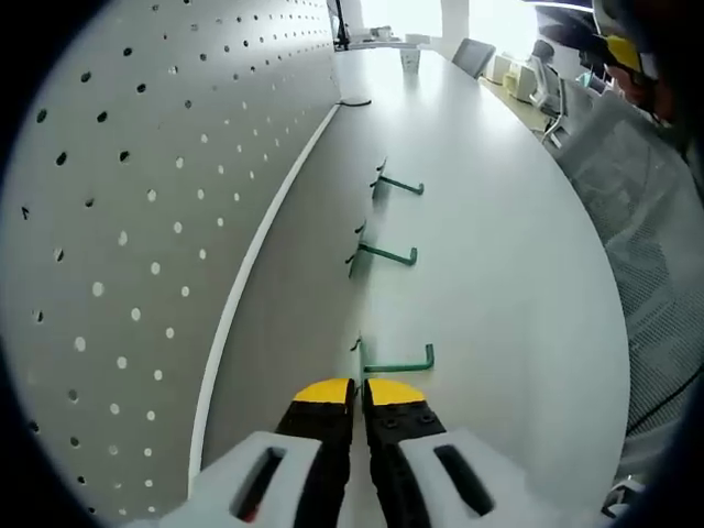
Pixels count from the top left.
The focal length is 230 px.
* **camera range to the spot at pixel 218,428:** 11 centimeters.
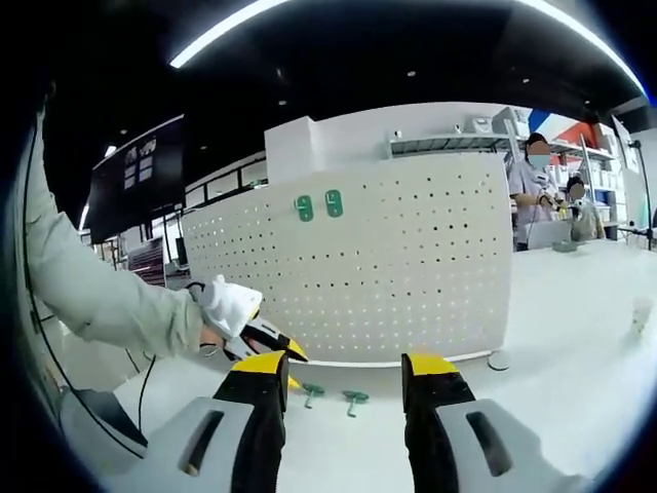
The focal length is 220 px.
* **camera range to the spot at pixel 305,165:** 269 centimeters.
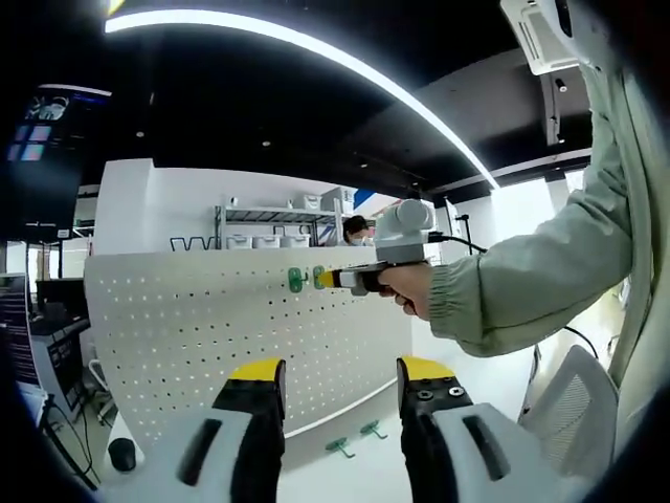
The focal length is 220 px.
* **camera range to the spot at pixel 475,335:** 18 centimeters.
